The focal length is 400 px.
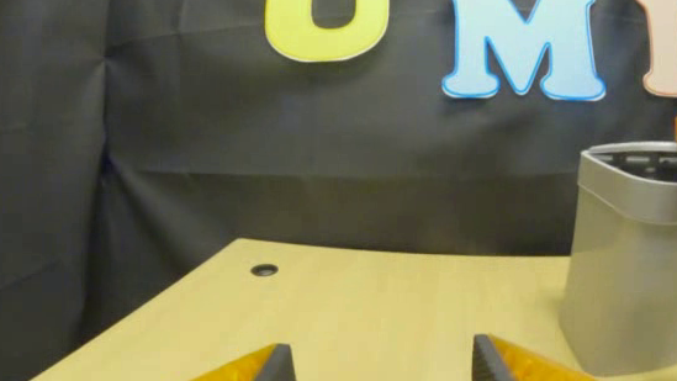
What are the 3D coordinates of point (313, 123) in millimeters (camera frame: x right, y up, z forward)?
(-57, 169, 874)

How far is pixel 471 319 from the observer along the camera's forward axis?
0.591 metres

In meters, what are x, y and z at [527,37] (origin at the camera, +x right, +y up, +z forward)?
(0.405, 0.377, 0.726)

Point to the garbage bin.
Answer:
[649, 275]

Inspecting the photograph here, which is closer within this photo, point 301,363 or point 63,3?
point 301,363

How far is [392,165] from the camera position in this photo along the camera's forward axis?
85.7cm

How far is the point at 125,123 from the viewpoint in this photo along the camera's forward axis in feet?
3.135

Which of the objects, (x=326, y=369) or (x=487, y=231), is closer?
(x=326, y=369)

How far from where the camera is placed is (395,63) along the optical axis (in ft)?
2.648

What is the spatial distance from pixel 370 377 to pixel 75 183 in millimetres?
891

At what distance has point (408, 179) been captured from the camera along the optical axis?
2.808 feet

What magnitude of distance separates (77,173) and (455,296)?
966 millimetres

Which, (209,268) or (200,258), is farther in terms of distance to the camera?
(200,258)

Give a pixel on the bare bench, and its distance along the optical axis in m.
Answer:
(353, 312), 0.643 m

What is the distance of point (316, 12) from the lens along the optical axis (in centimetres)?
82.3

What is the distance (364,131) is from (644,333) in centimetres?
69.5

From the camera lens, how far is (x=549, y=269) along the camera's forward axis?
74.1cm

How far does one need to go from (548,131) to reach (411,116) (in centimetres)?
30.6

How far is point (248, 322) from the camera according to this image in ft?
2.002
